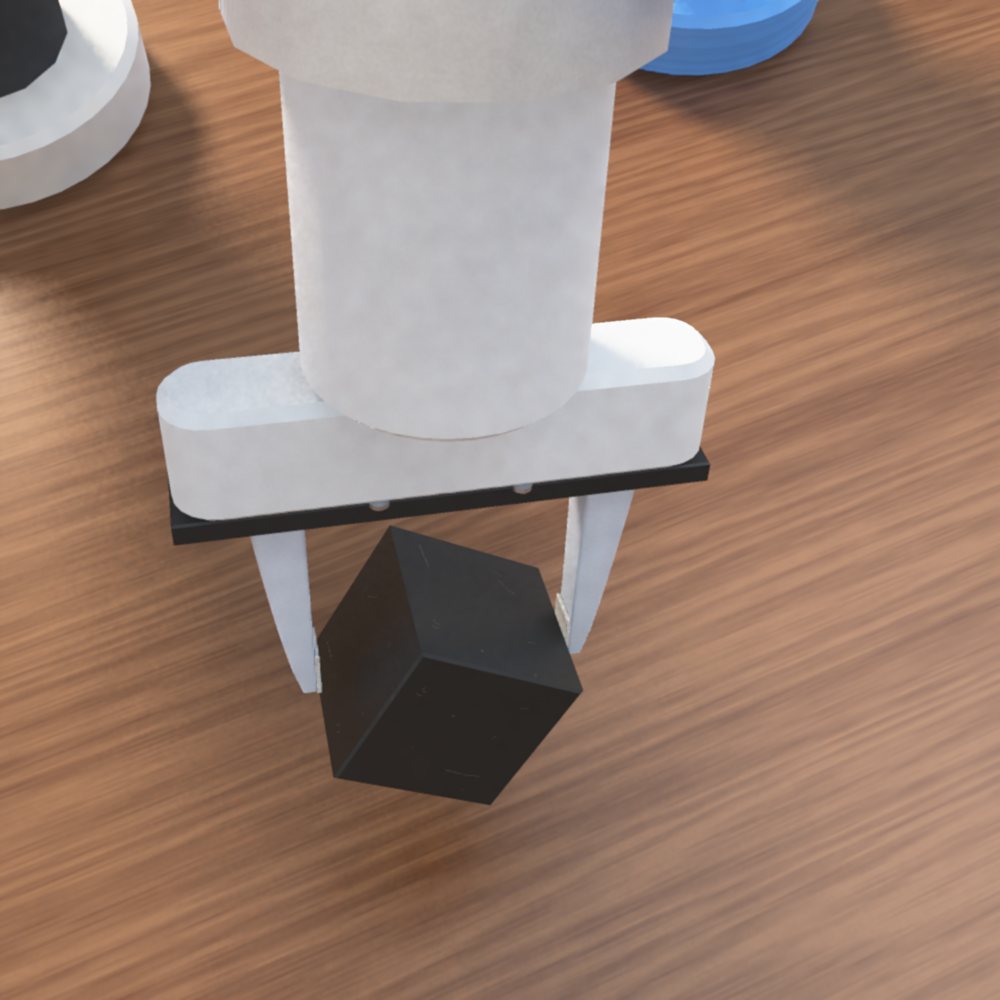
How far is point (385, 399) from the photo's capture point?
25.7 cm

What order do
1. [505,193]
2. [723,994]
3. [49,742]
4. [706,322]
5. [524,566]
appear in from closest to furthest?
[505,193], [524,566], [723,994], [49,742], [706,322]

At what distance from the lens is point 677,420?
29.7 centimetres

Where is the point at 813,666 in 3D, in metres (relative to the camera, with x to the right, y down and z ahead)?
(0.114, 0.060, 0.467)

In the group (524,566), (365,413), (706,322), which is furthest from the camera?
(706,322)

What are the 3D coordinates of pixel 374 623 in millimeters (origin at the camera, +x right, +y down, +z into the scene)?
(-33, 32, 338)

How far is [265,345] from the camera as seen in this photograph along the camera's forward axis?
52.6 centimetres

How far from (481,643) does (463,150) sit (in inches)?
5.64

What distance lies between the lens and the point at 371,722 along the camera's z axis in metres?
0.32

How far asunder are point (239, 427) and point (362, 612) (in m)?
0.09

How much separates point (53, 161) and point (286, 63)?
1.220 feet

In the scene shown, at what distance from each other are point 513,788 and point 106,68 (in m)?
0.35

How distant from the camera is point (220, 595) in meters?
0.47

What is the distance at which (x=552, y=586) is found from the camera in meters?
0.48

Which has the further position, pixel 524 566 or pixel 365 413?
pixel 524 566

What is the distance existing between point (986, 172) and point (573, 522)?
1.198 feet

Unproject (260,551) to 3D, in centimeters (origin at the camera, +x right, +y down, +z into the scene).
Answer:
(-5.6, 1.2, 30.1)

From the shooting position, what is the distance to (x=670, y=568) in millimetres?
484

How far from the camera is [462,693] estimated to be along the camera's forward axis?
12.73 inches

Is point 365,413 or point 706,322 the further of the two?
point 706,322

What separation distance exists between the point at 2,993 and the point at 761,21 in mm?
499

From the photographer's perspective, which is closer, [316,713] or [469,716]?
[469,716]

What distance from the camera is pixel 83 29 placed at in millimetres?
561
